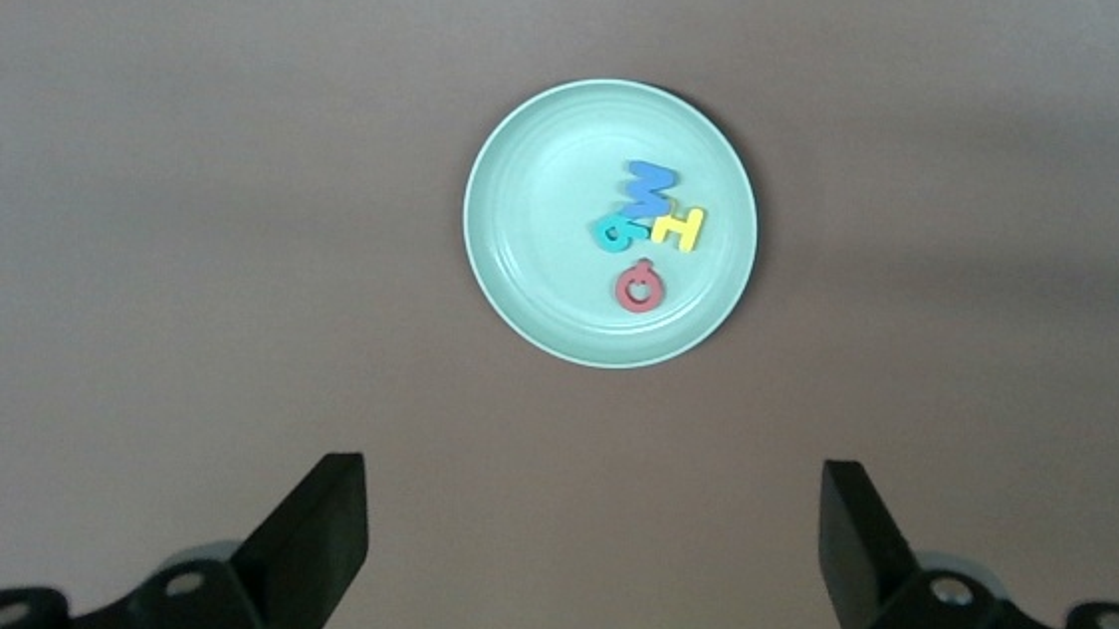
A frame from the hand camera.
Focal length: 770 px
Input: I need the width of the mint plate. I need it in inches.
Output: Approx. 7.9 inches
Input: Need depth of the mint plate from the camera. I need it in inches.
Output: Approx. 21.7 inches
